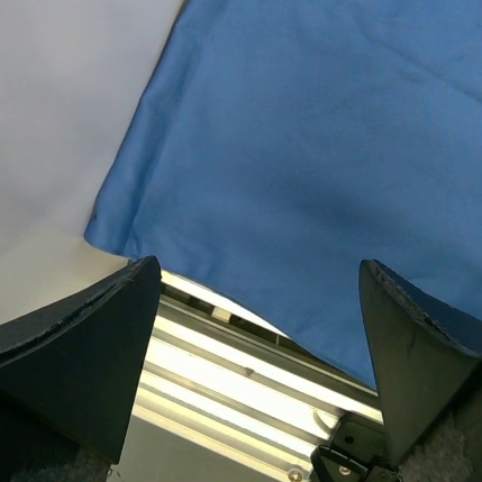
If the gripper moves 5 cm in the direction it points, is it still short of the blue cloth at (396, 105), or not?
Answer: Yep.
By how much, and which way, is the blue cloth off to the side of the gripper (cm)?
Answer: Right: 7.2 cm.
